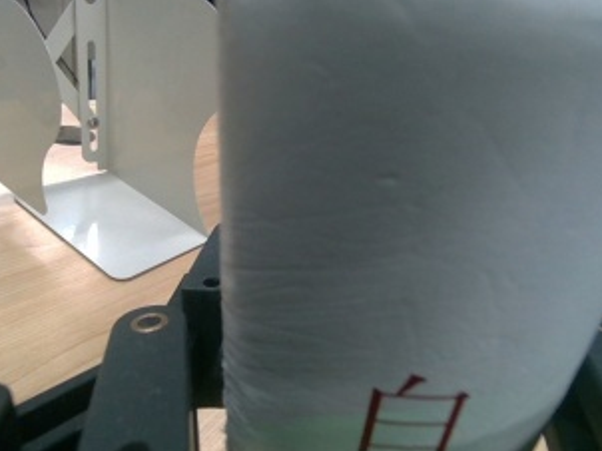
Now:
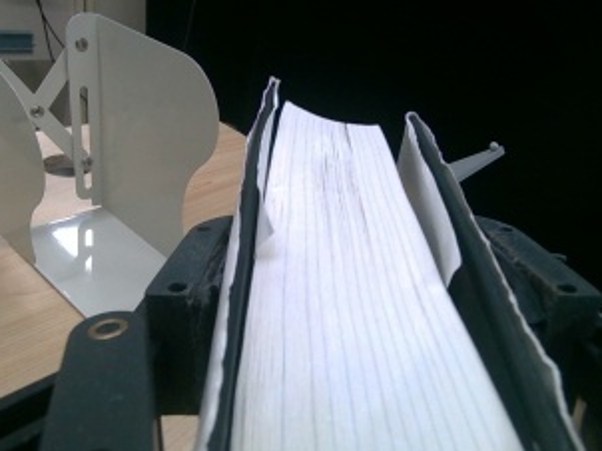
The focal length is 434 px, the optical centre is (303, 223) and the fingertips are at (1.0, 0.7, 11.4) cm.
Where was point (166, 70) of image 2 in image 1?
[179, 21]
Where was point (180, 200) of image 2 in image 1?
[190, 164]
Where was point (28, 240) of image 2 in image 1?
[40, 188]
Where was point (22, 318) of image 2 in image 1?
[34, 267]
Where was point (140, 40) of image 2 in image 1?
out of view
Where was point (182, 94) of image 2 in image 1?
[193, 46]
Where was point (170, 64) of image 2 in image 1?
[185, 13]
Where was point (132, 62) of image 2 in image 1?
[143, 13]
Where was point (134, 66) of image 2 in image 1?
[145, 17]
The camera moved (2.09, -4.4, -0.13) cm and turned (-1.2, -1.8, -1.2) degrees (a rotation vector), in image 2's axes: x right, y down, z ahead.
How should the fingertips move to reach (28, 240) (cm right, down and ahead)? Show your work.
Same point in image 1: (40, 188)
Lens distortion: small
Without the rotation = (40, 188) rotated by (1.2, 1.8, 1.2) degrees = (59, 174)
Shift in y = 174 − 240 = -66 px
Pixels from centre = 174 − 223 = -49 px
Depth = (focal length × move down − pixels from centre × move ahead) / shift = (434 × (-4.4) − (-49) × (-0.13)) / (-66) = (-1909.6 − 6.37) / (-66) = -1915.97 / (-66) = 29.0 cm
Right of the camera ≈ -18.5 cm
Down from the camera ≈ 1.1 cm
From the fingertips = (right, down, depth) − fingertips = (-18.5, 1.1, 29.0) − (1.0, 0.7, 11.4) = (-19.5, 0.4, 17.6) cm
Between the fingers? no
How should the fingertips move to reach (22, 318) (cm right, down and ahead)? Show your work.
Same point in image 1: (34, 267)
Lens distortion: small
Without the rotation = (34, 267) rotated by (1.2, 1.8, 1.2) degrees = (52, 252)
Shift in y = 252 − 318 = -66 px
Pixels from centre = 252 − 223 = 29 px
Depth = (focal length × move down − pixels from centre × move ahead) / shift = (434 × (-4.4) − 29 × (-0.13)) / (-66) = (-1909.6 − (-3.77)) / (-66) = -1905.83 / (-66) = 28.9 cm
Right of the camera ≈ -18.9 cm
Down from the camera ≈ 6.3 cm
From the fingertips = (right, down, depth) − fingertips = (-18.9, 6.3, 28.9) − (1.0, 0.7, 11.4) = (-19.9, 5.6, 17.5) cm
Between the fingers? no
